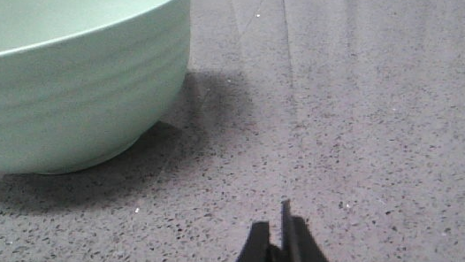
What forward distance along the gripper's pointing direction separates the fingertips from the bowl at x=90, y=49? Roughly 10.8 cm ahead of the tips.
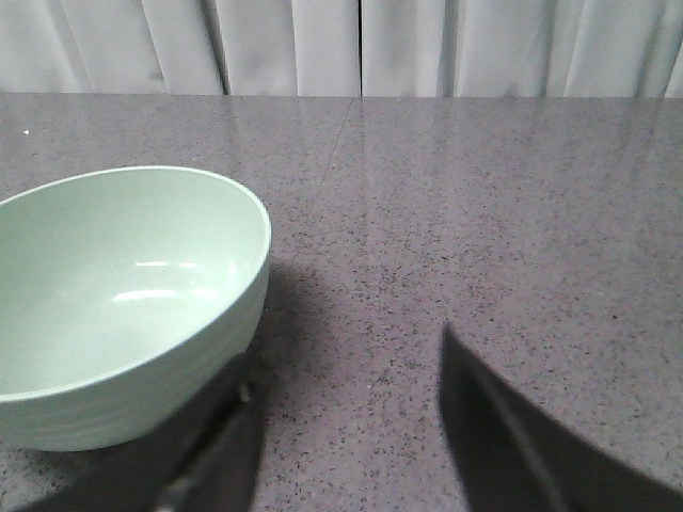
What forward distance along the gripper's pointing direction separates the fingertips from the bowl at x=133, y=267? Roughly 25.2 cm ahead of the tips.
